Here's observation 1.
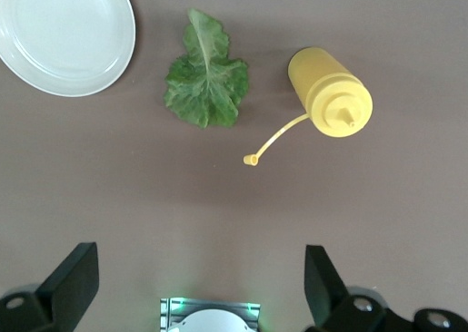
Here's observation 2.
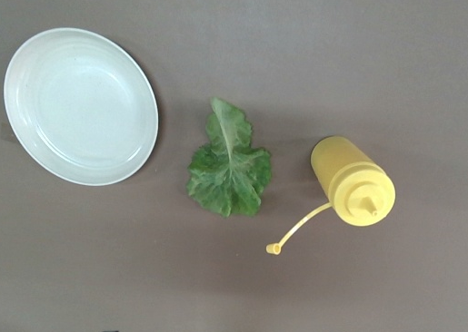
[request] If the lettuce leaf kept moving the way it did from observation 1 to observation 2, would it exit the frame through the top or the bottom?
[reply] the bottom
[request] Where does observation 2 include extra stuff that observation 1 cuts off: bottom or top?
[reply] top
